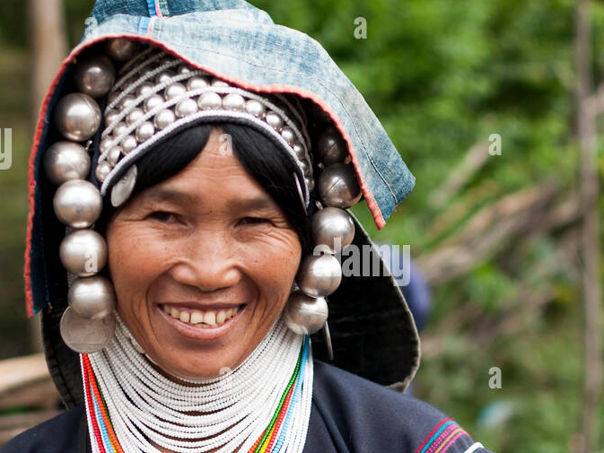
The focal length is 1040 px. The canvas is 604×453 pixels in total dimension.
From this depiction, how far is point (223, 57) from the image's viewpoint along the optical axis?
1536mm

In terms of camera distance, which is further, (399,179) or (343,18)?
(343,18)

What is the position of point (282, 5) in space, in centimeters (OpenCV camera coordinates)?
(-11, -128, 621)

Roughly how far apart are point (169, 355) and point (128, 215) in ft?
0.74

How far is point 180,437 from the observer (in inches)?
64.8

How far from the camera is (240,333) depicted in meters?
1.63

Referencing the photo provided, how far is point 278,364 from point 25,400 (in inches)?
79.2

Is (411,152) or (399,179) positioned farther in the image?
(411,152)

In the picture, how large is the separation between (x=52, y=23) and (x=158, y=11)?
11.3ft

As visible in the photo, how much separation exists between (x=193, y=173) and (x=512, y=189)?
5411 millimetres

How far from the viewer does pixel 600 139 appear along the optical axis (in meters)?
7.62

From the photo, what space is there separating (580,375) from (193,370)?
578 cm

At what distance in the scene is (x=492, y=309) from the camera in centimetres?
648

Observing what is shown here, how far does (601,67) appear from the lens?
8.30 metres

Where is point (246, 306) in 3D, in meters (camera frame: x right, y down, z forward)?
(-0.09, 0.12, 1.63)

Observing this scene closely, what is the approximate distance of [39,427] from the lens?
5.68ft

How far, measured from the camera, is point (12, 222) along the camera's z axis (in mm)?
6957

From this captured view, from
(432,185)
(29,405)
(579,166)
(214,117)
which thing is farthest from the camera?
(579,166)

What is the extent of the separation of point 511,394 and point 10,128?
14.2 ft

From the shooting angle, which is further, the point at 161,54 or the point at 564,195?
the point at 564,195

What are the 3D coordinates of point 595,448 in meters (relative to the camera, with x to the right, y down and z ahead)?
(1.79, 1.36, 6.21)

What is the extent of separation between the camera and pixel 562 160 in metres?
7.15

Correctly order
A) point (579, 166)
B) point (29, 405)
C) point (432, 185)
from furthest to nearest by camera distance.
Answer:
1. point (579, 166)
2. point (432, 185)
3. point (29, 405)
